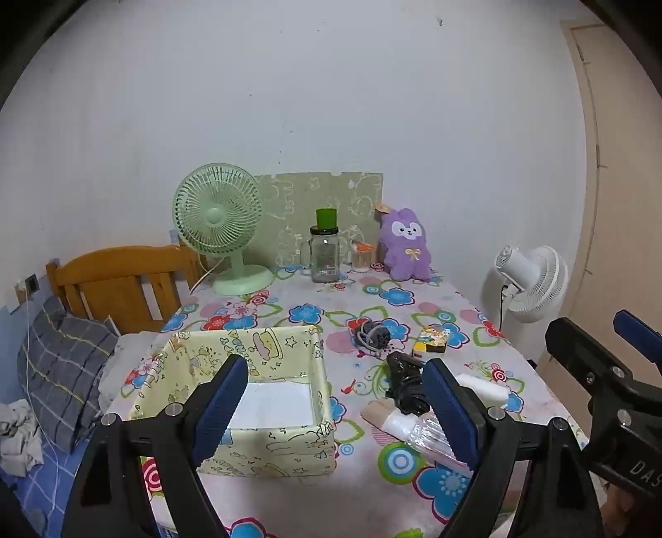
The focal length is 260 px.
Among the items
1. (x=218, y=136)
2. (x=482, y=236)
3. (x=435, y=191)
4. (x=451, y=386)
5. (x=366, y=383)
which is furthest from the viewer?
(x=482, y=236)

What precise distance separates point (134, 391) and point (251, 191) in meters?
0.450

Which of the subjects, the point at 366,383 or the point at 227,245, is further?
the point at 227,245

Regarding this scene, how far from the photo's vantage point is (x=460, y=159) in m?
0.680

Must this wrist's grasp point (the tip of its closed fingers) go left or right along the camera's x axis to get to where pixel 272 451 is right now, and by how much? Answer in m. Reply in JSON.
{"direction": "left", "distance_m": 0.052}

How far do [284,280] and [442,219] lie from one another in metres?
0.541

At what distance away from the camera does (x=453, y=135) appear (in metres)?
0.645

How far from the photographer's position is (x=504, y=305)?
0.747 meters

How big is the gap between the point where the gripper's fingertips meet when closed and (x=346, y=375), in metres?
0.252

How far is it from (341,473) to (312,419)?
0.081m

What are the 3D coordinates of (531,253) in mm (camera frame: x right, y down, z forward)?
(724, -130, 720)

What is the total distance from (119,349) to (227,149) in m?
0.678

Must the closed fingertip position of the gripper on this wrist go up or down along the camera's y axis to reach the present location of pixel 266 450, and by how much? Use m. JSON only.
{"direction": "down", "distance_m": 0.100}

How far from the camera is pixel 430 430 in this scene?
23.4cm

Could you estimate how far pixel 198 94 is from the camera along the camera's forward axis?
1.693ft

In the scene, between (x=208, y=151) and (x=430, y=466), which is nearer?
(x=430, y=466)

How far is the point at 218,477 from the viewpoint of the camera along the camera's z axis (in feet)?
0.664

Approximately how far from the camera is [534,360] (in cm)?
114.8

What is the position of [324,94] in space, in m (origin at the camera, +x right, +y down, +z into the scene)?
(-0.027, -0.558, 0.573)

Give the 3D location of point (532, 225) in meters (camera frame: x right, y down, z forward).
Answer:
(0.824, -0.264, 0.793)

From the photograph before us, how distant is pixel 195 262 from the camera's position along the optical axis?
2.331 feet

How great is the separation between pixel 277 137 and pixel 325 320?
528mm

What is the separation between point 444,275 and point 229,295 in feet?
2.321

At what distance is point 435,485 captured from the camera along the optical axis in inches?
7.69

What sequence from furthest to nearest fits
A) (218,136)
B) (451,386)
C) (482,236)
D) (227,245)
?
(482,236), (218,136), (227,245), (451,386)

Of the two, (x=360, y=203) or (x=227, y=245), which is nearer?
(x=227, y=245)

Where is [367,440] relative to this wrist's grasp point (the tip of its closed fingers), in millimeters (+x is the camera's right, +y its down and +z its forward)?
(40, 143, 131)
